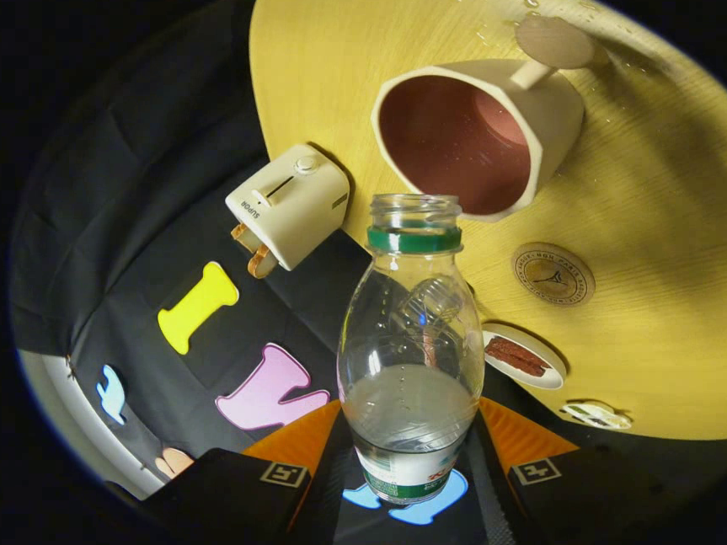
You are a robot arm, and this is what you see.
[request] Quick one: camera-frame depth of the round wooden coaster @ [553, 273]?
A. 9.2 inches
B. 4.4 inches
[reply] A.
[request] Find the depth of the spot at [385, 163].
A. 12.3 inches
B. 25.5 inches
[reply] A.
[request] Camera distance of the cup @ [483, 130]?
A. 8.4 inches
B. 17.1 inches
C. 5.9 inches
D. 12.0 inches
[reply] C.
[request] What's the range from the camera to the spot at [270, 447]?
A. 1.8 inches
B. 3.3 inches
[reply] B.
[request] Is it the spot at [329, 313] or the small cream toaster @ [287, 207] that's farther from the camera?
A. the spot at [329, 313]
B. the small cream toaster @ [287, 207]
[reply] A.
